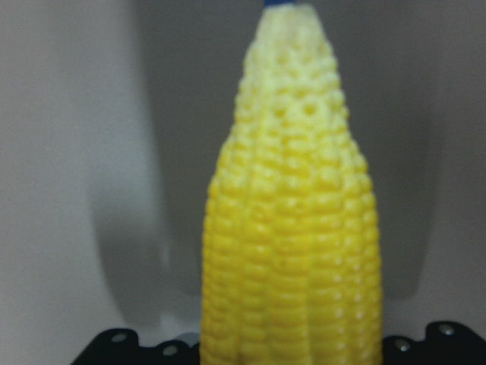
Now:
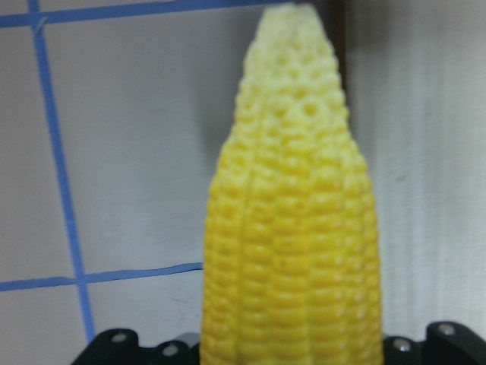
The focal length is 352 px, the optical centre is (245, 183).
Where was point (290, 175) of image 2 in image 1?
moved
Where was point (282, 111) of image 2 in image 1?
moved
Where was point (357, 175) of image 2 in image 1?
moved
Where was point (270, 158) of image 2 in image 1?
moved
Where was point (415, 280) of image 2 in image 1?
out of view
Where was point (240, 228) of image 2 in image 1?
moved
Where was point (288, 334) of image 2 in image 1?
moved
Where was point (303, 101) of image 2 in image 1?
moved
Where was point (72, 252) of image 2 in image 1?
hidden
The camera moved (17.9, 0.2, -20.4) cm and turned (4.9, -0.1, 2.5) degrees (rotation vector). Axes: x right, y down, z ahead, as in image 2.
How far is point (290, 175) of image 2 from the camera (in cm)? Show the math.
Match in image 1: it moved, so can't triangulate
Depth ≈ 10.6 cm
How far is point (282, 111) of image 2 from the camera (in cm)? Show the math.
Match in image 1: it moved, so can't triangulate
Depth ≈ 10.8 cm
